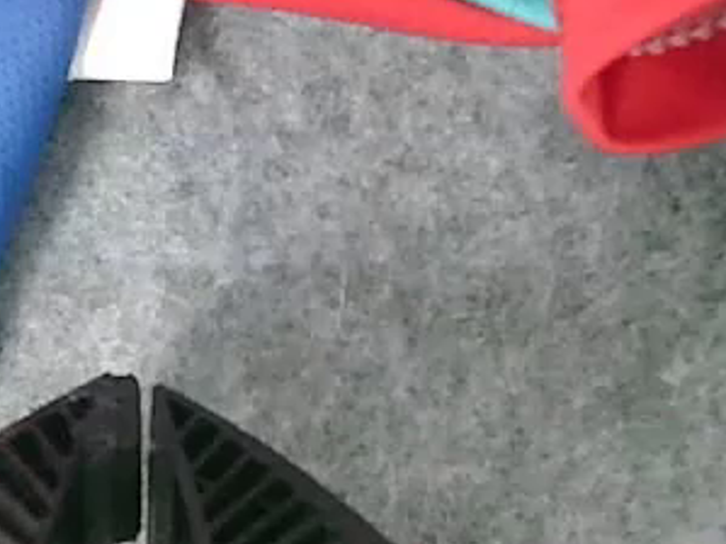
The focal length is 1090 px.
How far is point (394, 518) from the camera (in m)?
0.133
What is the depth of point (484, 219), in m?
0.134
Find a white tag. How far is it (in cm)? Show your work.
Location: (132, 18)
Edge pixels: (80, 26), (176, 41)
Apparent span = sqrt((176 - 80)^2 + (41 - 26)^2) = 97 px
True span ≈ 1.2 cm
Depth = focal length * true span / apparent span = 1090 * 1.2 / 97 = 13.5 cm
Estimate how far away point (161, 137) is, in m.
0.142
